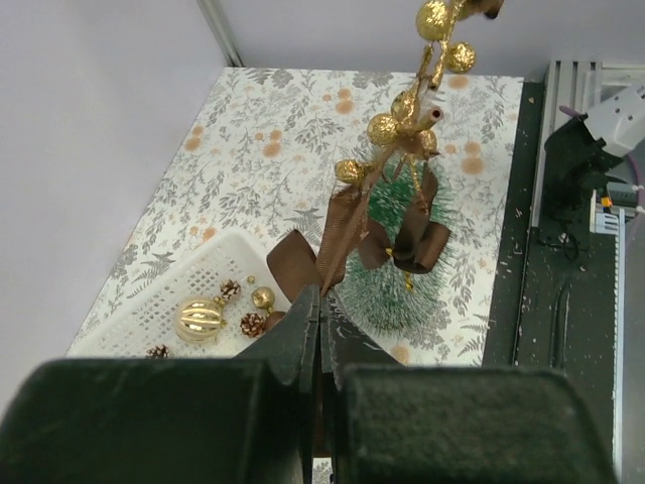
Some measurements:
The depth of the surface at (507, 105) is 75.4 centimeters.
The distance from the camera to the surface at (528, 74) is 81.4 centimeters.
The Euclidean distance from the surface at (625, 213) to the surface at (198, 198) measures 76.8 centimeters.
